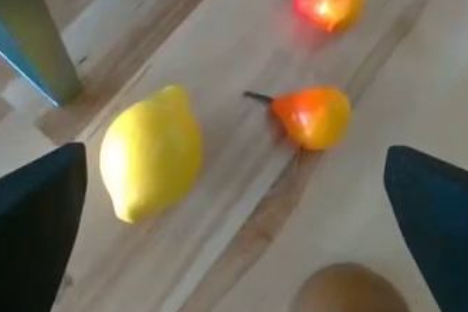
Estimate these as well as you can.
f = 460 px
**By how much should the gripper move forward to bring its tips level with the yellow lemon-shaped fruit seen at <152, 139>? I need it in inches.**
2.9 inches

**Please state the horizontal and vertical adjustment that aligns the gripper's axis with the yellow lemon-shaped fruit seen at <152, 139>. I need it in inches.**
1.0 inches to the left / 1.1 inches down

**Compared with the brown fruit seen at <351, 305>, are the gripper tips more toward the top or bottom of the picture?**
Top

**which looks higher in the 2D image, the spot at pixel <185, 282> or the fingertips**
The fingertips

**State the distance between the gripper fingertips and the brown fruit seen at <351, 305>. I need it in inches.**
4.7 inches

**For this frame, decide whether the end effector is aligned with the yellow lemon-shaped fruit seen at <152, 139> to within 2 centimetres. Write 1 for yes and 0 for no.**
0

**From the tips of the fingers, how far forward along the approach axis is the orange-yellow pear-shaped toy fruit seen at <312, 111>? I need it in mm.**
98 millimetres

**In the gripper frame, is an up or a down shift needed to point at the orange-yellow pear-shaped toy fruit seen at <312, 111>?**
Down

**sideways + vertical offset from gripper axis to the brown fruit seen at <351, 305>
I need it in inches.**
2.2 inches to the right / 3.7 inches down

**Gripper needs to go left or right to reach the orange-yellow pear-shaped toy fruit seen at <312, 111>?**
Right

